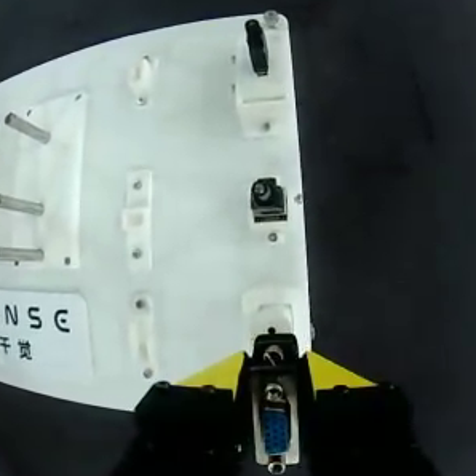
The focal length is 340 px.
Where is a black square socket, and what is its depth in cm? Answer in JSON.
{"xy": [264, 197], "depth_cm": 16.1}
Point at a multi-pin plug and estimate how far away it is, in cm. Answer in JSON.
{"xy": [272, 430], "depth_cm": 9.8}
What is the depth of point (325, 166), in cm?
19.5
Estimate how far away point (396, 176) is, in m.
0.19
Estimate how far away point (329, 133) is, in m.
0.20
